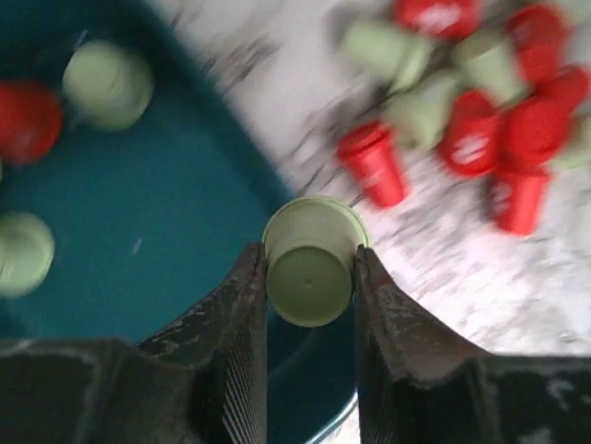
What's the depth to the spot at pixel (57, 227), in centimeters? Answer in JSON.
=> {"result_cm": 26.8}
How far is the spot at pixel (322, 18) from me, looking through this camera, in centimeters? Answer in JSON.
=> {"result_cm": 28.2}
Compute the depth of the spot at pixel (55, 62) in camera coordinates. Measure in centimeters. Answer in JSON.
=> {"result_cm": 25.9}
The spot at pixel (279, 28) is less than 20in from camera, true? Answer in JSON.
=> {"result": true}
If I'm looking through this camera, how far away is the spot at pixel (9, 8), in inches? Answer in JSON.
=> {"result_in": 8.4}
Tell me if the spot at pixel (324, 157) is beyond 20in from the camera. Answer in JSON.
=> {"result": false}
